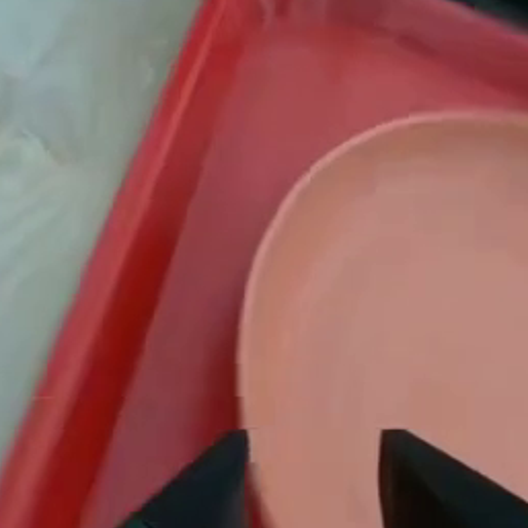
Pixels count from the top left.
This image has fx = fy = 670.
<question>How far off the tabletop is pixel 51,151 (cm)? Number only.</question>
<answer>0.0</answer>
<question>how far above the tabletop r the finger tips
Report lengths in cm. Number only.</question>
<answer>8.1</answer>
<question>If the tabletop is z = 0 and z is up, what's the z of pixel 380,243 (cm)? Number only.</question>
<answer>1.5</answer>
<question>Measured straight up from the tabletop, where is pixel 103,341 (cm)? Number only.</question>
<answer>2.0</answer>
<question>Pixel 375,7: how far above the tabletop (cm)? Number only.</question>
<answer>2.0</answer>
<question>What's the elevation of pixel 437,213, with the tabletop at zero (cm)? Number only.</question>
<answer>1.8</answer>
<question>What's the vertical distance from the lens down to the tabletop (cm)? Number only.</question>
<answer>17.9</answer>
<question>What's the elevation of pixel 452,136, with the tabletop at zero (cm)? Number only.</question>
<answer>3.2</answer>
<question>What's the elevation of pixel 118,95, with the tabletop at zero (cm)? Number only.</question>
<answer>0.0</answer>
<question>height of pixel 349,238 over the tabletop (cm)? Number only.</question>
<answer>1.8</answer>
